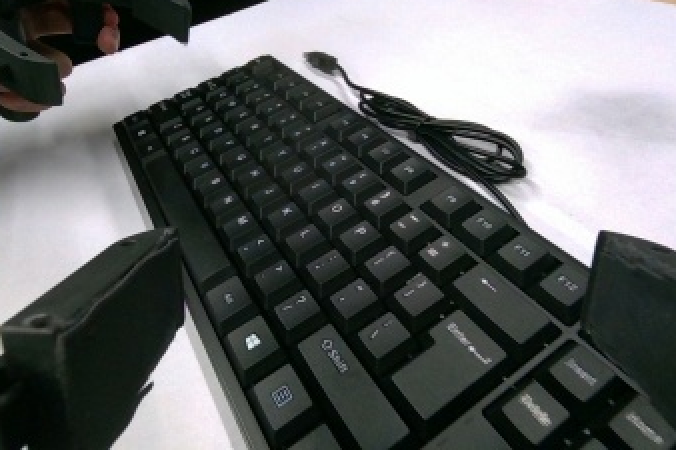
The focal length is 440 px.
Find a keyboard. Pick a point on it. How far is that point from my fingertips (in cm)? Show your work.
Where the fingertips would meet: pixel (371, 235), depth ≈ 11.2 cm
Keyboard: pixel (387, 303), depth ≈ 16.1 cm
Ahead = object depth - fingertip depth = 16.1 - 11.2 = 4.9 cm
Right of the fingertips ≈ 0.9 cm
Down from the fingertips ≈ 2.8 cm
Straight-line distance = sqrt(ahead^2 + right^2 + down^2) = sqrt(4.9^2 + 0.9^2 + 2.8^2) = 5.7 cm
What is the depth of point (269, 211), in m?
0.206
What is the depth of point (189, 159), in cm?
25.0
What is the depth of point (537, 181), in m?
0.217
